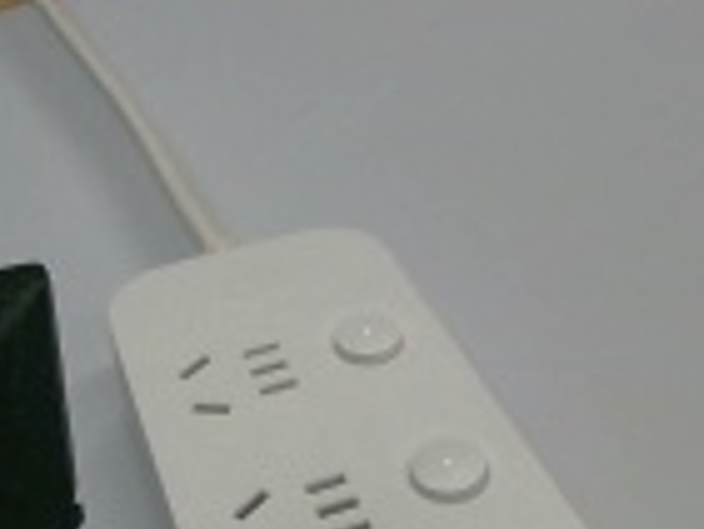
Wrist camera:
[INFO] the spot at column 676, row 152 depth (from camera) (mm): 350
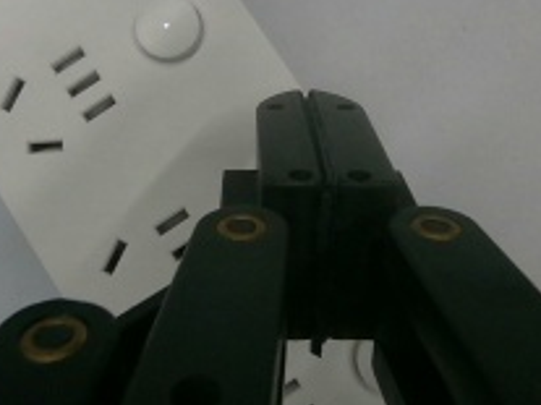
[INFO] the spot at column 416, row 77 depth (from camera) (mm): 151
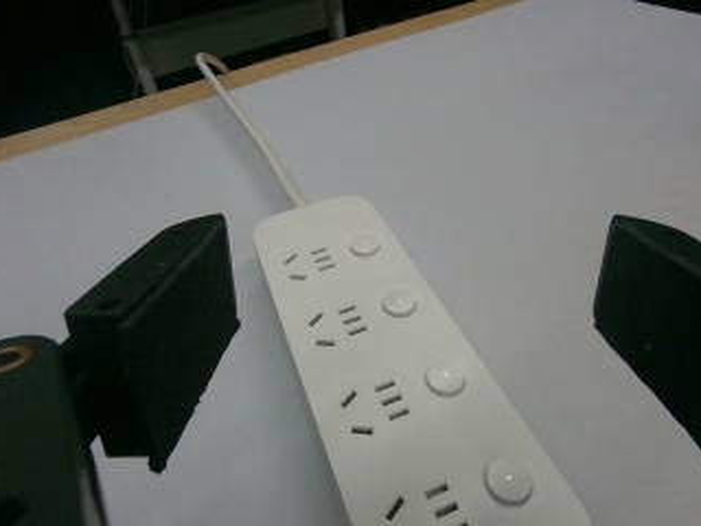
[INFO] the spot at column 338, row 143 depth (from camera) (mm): 379
